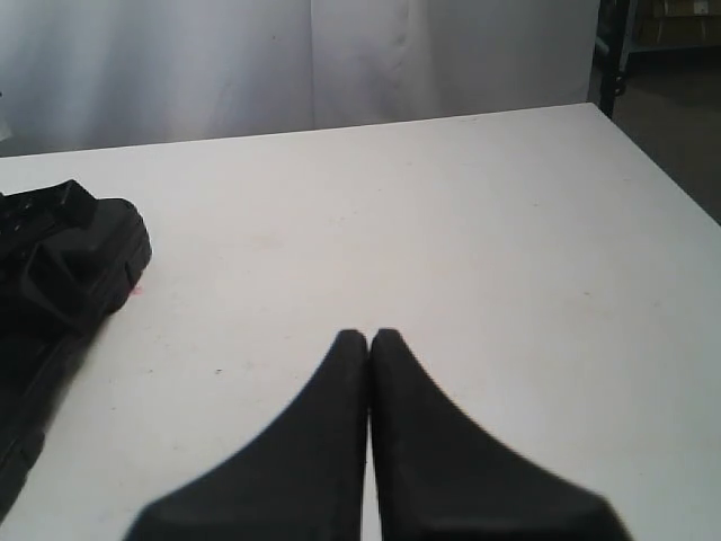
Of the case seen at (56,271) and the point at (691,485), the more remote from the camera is the case seen at (56,271).
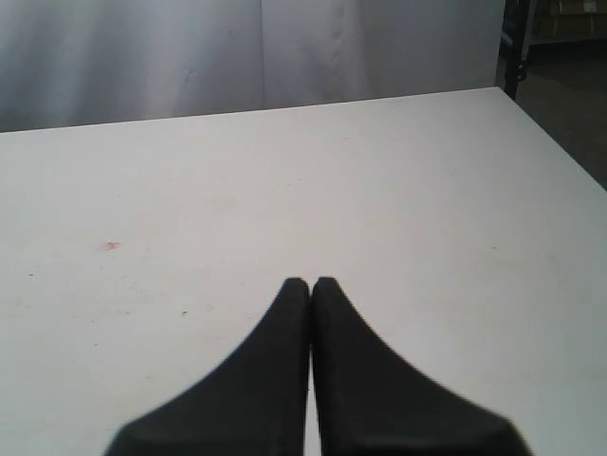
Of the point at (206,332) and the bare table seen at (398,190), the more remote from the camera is the bare table seen at (398,190).
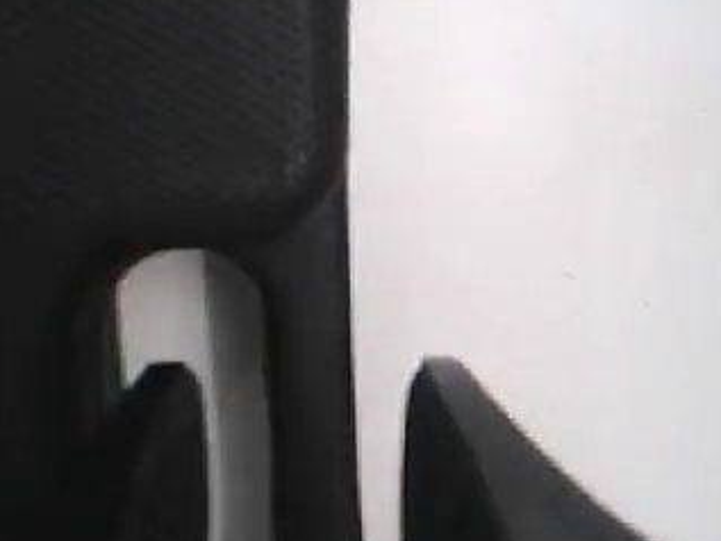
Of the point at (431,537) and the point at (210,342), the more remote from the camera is the point at (210,342).
